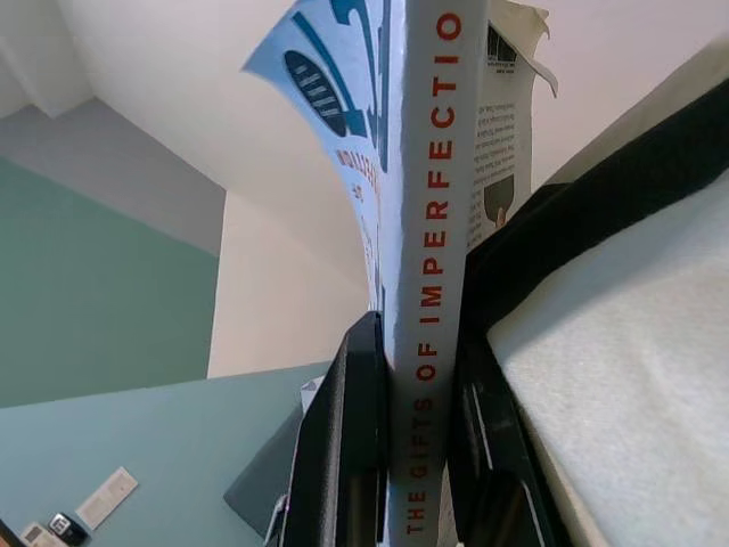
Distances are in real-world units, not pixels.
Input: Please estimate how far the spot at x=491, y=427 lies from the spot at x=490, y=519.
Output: 1.2 centimetres
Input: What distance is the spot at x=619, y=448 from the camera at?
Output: 6.1 centimetres
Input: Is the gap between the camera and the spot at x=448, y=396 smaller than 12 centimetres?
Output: Yes
